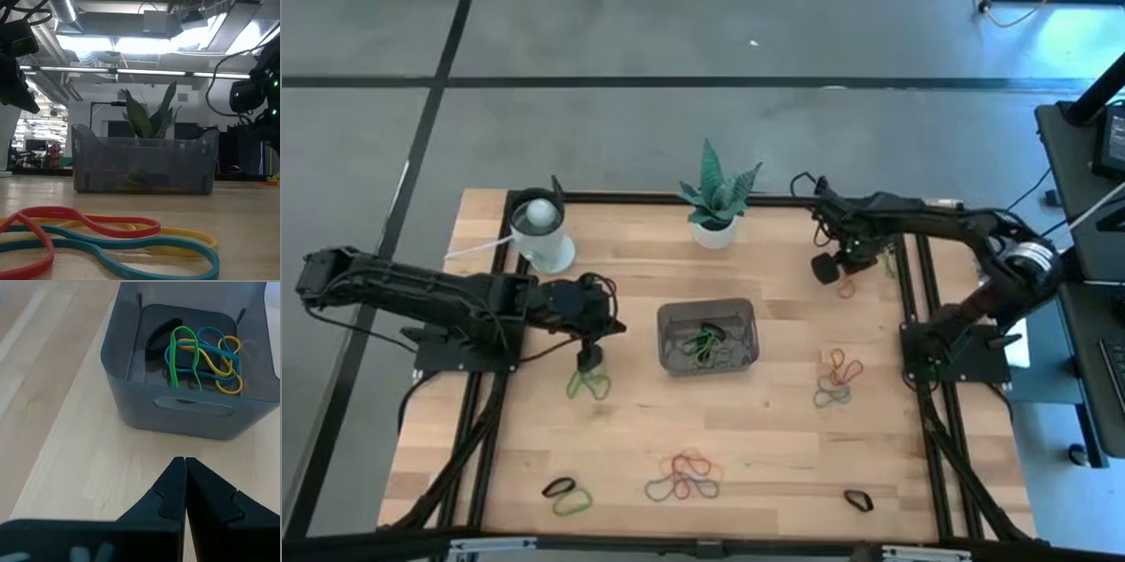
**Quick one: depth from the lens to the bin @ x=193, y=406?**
From the lens, the bin @ x=193, y=406 is about 18.1 cm away.

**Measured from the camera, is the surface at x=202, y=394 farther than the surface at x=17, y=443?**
no

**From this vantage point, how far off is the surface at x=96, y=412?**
In this image, the depth of the surface at x=96, y=412 is roughly 24.3 cm.

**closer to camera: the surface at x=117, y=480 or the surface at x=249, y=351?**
Comparing how far the surface at x=117, y=480 and the surface at x=249, y=351 are from the camera, the nearer is the surface at x=117, y=480.

